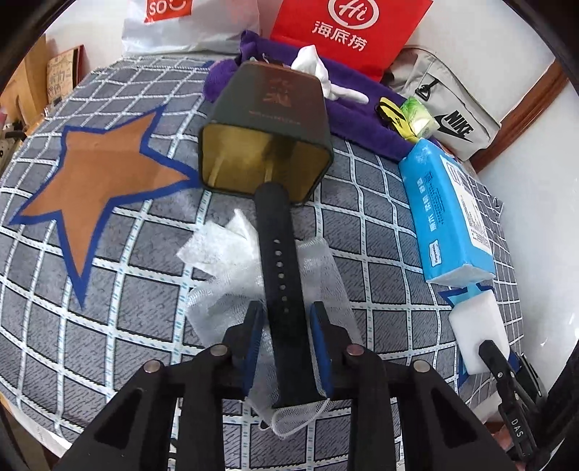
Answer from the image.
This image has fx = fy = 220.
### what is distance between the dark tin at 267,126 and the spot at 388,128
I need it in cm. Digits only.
23.1

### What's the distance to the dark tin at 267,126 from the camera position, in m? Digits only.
0.106

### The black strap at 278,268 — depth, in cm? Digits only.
11.9

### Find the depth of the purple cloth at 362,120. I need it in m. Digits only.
0.200

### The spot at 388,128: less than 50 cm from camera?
Yep.

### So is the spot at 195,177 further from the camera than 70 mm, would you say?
Yep.

